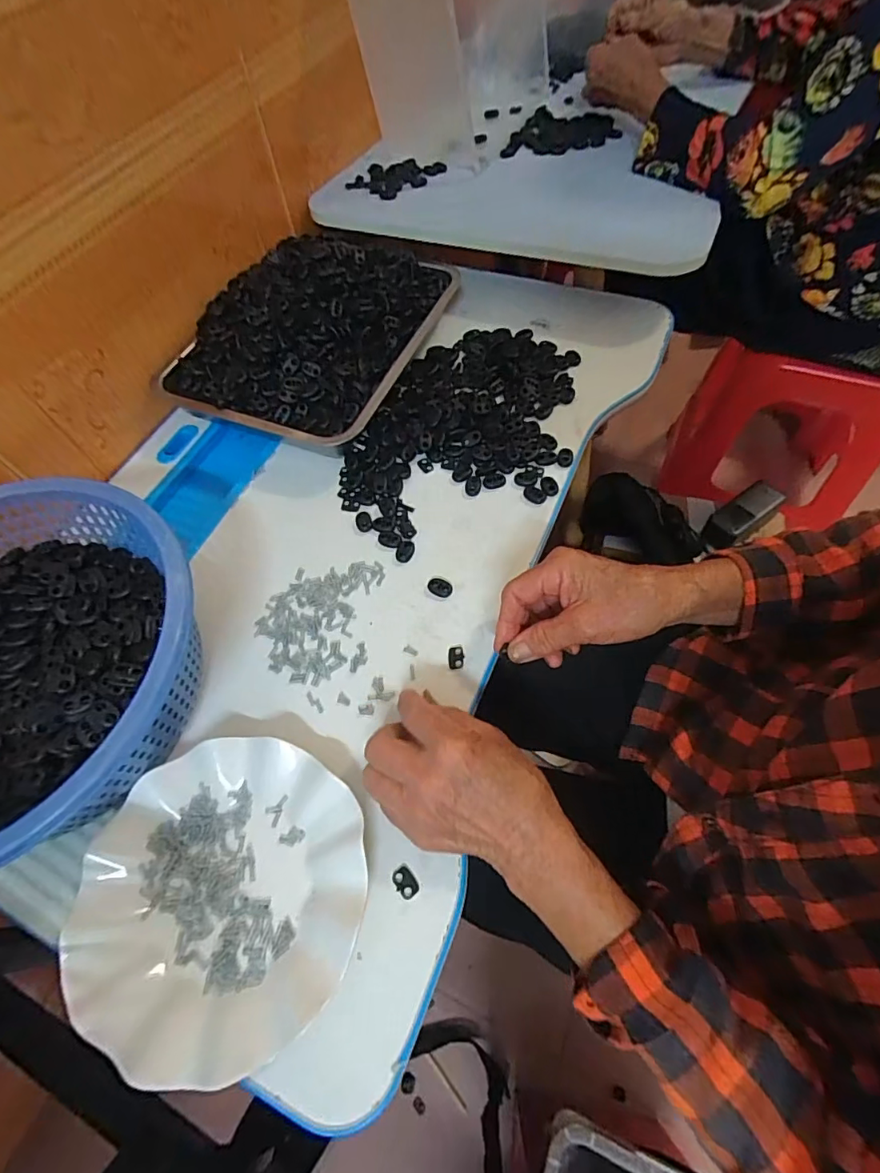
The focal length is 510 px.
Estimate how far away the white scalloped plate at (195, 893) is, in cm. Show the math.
Edges: (217, 737), (217, 1092)
Physical size ≈ 22.4 cm
Apparent size = 1092 - 737 = 355 px
Distance = focal length · physical size / apparent size = 510 · 22.4 / 355 = 32.2 cm
